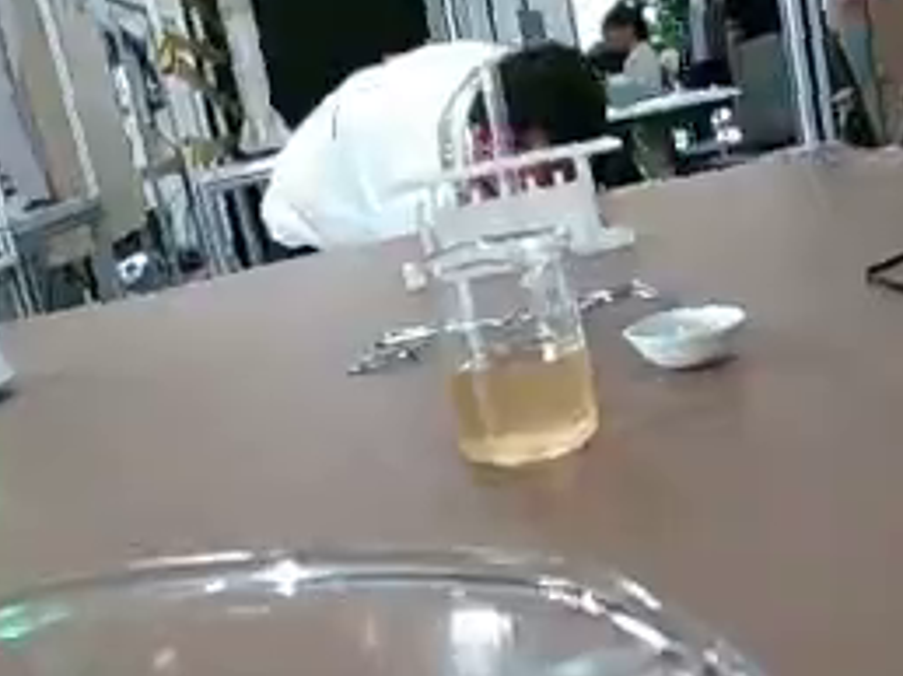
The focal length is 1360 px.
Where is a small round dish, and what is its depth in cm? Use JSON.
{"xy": [691, 338], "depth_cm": 73.9}
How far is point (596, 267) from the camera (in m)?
1.182
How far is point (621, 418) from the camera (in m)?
0.696
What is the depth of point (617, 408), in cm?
71.3
